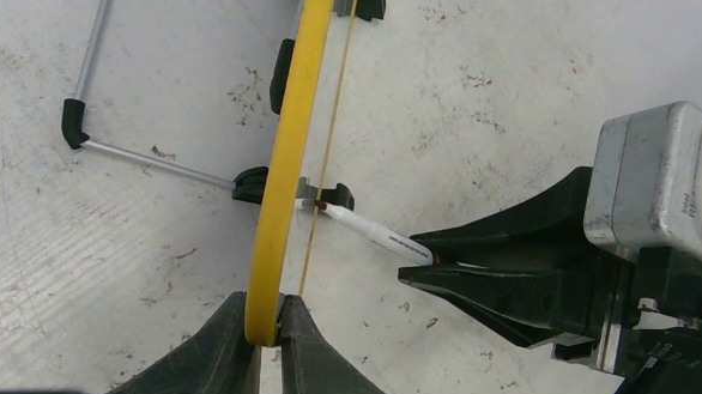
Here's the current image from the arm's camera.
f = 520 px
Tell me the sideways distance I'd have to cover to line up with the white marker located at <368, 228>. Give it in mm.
Right 47 mm
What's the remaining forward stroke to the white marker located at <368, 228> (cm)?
10.0 cm
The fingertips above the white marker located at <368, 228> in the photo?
No
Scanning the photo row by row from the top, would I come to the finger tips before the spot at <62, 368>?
Yes
